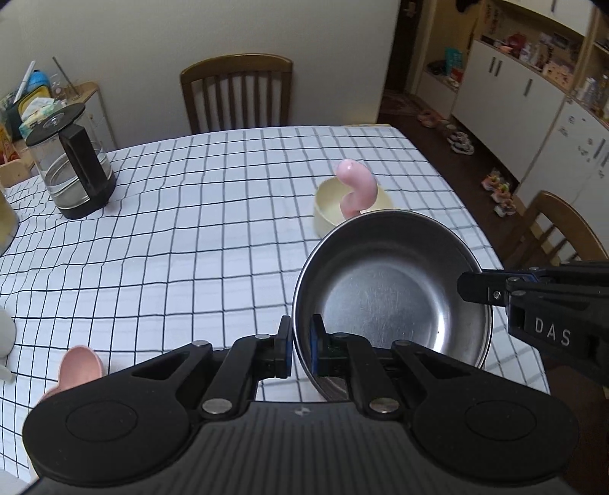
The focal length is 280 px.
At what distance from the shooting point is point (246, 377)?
7.4 cm

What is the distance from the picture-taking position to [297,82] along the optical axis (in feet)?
3.52

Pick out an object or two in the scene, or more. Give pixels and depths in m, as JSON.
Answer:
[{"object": "checked table", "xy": [182, 235], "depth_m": 0.393}, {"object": "steel bowl", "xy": [392, 300], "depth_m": 0.174}]

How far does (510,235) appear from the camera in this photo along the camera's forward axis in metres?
0.69

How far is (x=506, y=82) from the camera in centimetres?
140.0

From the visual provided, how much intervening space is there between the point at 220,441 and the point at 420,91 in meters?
3.28

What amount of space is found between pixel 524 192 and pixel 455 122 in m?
0.99

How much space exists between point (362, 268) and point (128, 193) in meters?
0.46

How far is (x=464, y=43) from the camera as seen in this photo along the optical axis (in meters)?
1.82

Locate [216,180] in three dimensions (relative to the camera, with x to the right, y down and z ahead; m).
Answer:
(-0.147, -0.128, 0.470)

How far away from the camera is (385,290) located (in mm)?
174

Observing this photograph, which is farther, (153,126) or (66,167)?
(153,126)

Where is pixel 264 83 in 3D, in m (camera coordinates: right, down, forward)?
(-0.153, -0.715, 1.034)

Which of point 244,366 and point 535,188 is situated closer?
point 244,366

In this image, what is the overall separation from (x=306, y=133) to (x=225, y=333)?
451 millimetres

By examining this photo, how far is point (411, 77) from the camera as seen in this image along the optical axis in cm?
249.4

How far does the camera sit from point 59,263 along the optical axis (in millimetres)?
343

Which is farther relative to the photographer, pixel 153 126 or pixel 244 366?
pixel 153 126
